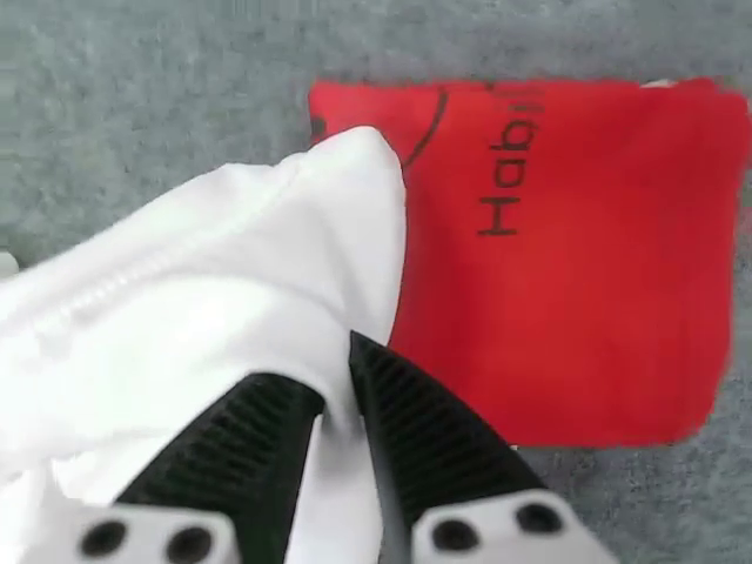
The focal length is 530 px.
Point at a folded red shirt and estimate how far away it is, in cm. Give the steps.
Position in the image: (564, 260)
Edges: (530, 81), (531, 446)
Apparent span = sqrt((531 - 530)^2 + (446 - 81)^2) = 365 px
True span ≈ 15.1 cm
Distance = focal length * true span / apparent span = 530 * 15.1 / 365 = 21.9 cm
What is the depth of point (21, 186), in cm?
22.0
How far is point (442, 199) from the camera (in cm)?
21.7
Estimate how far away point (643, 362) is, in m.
0.225
